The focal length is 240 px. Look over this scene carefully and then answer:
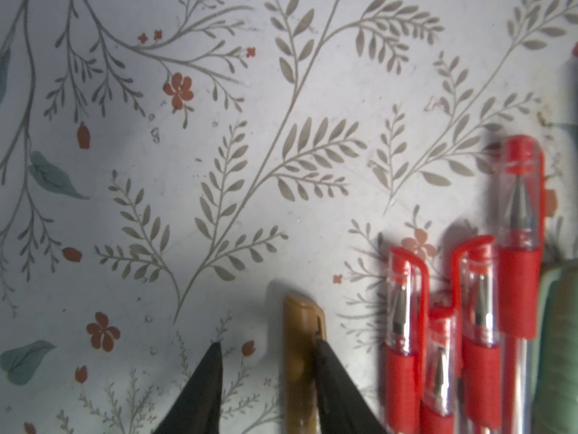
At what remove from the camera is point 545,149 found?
97 mm

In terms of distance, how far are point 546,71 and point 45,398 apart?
24.6 cm

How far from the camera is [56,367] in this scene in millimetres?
106

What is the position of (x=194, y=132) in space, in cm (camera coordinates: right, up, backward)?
(-4.0, 3.3, -9.7)

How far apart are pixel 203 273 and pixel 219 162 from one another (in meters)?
0.04

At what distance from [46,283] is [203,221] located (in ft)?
0.27

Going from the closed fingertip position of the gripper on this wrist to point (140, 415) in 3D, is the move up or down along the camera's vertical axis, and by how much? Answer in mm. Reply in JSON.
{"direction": "down", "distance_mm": 36}

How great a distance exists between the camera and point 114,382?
0.11 meters

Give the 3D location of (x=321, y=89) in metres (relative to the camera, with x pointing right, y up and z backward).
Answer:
(0.012, 0.046, -0.096)

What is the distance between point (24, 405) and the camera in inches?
4.22

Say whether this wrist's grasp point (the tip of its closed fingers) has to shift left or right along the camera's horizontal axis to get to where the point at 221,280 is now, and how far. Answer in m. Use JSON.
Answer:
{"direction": "left", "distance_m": 0.020}

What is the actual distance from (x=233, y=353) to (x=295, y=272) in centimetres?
4.3

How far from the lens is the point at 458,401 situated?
0.336 feet

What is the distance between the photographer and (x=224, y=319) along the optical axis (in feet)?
0.34

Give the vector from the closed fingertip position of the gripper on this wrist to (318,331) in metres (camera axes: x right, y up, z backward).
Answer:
(0.021, 0.007, -0.006)

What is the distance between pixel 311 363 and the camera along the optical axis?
0.10 m

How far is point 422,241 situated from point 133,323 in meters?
0.13

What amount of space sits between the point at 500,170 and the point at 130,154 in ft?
0.47

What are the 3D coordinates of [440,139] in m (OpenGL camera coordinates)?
(0.056, 0.027, -0.097)

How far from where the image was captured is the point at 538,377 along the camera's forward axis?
97mm

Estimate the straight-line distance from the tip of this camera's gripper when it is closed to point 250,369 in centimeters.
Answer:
1.7

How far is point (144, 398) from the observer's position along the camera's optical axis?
106 millimetres
